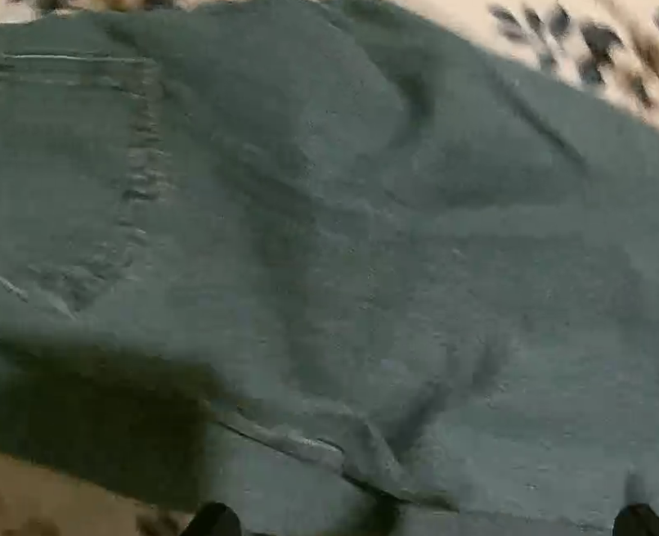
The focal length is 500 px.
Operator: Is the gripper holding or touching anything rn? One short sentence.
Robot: I can't see it holding anything; only two dark tips show at the bottom edge, and it's unclear whether they touch the fabric.
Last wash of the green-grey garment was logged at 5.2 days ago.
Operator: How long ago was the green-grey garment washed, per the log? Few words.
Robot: 5.2 days ago
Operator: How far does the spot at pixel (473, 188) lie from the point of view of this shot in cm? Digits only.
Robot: 21.3
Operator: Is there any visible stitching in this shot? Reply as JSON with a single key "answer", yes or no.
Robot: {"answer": "yes"}
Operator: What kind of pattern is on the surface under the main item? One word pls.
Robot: Floral
